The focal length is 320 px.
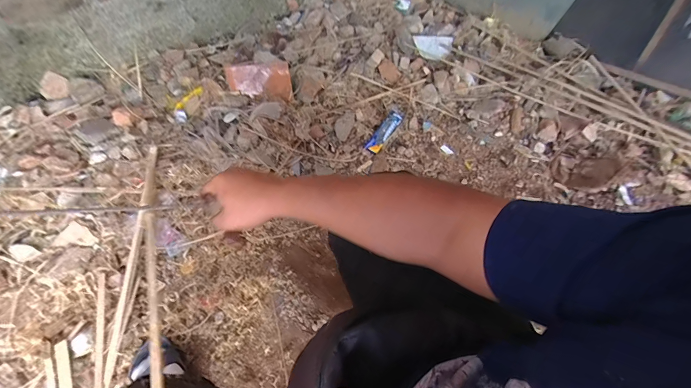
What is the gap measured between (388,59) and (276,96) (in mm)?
440

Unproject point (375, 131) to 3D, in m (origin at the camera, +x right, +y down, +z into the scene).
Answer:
(0.098, -0.204, 1.062)

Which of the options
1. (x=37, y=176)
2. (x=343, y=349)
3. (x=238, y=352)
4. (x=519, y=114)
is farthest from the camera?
(x=519, y=114)

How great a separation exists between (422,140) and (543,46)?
648 millimetres

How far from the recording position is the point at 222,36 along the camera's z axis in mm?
1287

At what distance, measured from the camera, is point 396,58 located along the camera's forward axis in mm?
1219

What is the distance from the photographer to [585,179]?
3.159 ft

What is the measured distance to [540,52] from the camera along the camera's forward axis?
1.223 m

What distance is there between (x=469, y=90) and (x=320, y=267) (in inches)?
32.28

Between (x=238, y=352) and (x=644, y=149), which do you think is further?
(x=644, y=149)

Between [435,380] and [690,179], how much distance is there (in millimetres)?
1125

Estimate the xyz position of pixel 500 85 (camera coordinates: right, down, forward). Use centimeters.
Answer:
(53.5, -37.3, 111.7)

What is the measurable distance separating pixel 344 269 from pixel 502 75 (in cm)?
101.5

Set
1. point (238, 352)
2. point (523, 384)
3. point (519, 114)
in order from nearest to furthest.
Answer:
1. point (523, 384)
2. point (238, 352)
3. point (519, 114)

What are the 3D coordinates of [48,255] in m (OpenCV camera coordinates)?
(-0.733, 0.153, 0.800)

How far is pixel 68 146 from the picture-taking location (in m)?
0.990

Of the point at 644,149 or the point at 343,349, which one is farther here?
the point at 644,149

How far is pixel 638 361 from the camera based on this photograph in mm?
191

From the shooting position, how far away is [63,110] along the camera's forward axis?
1.038 m

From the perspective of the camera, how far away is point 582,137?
1.026 metres

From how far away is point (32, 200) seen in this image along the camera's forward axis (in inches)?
34.82

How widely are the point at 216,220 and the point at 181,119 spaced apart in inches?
29.70

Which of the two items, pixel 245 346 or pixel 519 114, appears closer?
pixel 245 346
